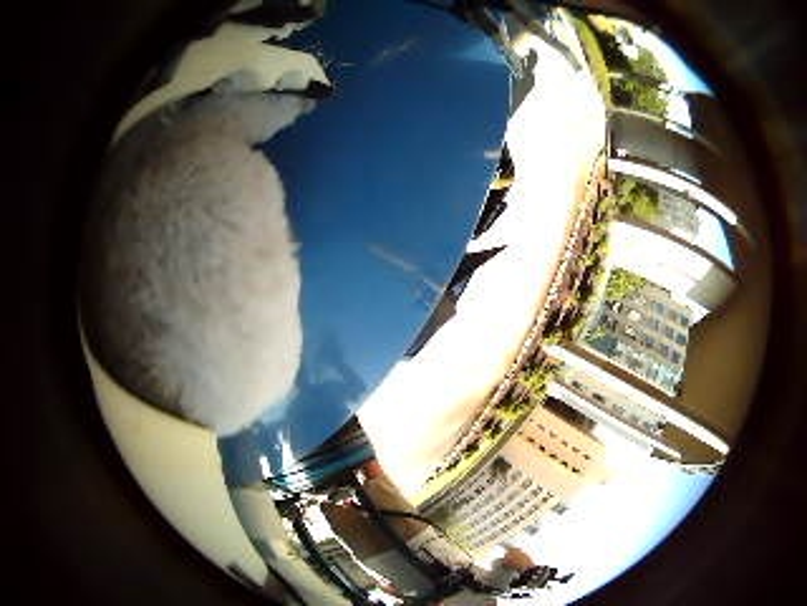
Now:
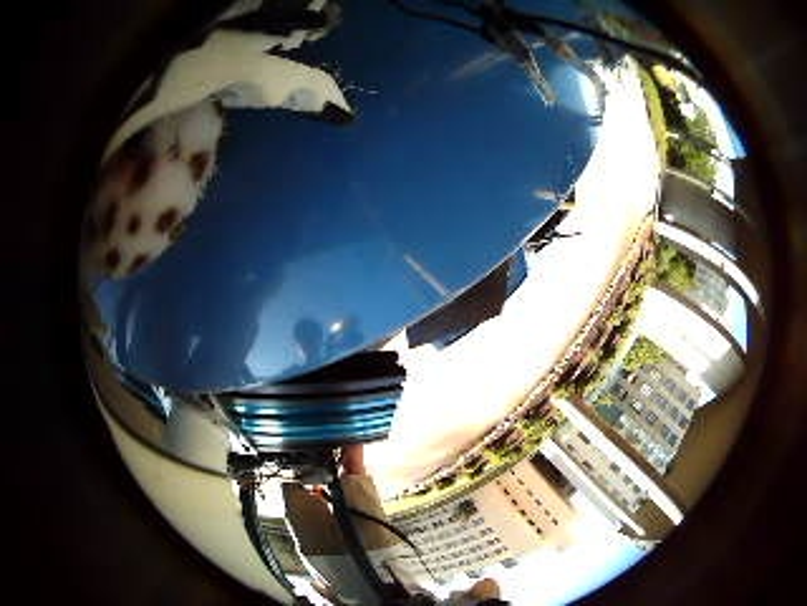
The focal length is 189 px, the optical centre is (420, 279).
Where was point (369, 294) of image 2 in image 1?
[303, 429]
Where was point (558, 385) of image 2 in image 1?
[545, 333]
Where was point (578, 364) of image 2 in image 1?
[560, 310]
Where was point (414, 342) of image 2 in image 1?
hidden
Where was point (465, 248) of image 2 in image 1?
[346, 392]
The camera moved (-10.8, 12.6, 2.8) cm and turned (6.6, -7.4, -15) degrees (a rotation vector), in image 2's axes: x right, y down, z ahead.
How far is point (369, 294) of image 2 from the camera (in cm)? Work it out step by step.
Match in image 1: (303, 429)
Lens distortion: too large to triangulate
Depth ≈ 11.1 cm
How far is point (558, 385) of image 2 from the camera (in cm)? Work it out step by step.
Match in image 1: (545, 333)
Lens distortion: too large to triangulate
Depth ≈ 338.4 cm
